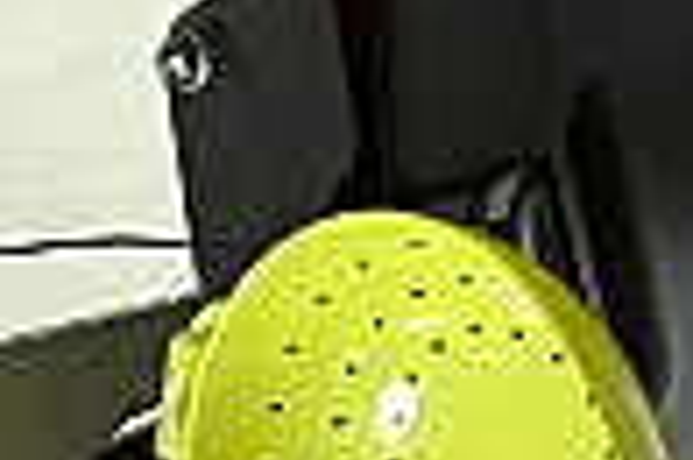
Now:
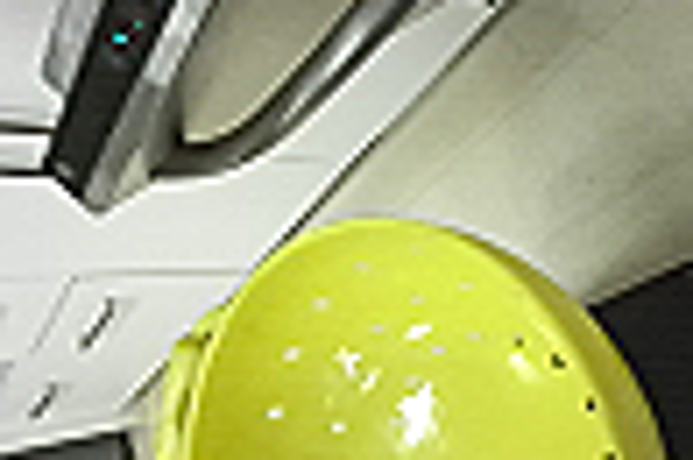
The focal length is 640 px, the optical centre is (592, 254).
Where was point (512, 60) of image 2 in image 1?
out of view
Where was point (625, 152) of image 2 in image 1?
out of view
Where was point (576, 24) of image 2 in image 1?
out of view
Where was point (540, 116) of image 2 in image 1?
out of view
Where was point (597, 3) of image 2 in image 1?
out of view
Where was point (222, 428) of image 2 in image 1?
moved
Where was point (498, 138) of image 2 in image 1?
out of view
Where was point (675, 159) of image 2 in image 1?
out of view
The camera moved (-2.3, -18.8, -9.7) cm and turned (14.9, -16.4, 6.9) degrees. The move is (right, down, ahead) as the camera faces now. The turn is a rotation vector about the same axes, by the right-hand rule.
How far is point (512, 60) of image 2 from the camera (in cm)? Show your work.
In image 1: out of view, so can't triangulate
Depth by eye ≈ 111.6 cm
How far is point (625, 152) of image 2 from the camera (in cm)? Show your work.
In image 1: out of view, so can't triangulate
Depth by eye ≈ 97.6 cm
